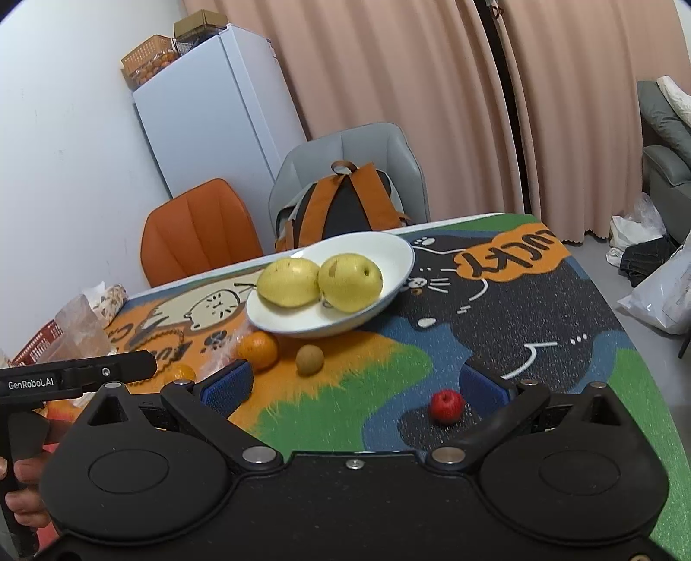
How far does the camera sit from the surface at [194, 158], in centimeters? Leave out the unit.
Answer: 109.0
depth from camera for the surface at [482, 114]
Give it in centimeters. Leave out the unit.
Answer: 124.6
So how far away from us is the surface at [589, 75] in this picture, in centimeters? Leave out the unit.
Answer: 100.4
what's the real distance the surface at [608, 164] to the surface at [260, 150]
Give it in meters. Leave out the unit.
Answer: 1.702
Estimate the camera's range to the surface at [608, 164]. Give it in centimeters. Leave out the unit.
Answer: 122.7
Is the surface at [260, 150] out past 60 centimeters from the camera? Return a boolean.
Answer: True
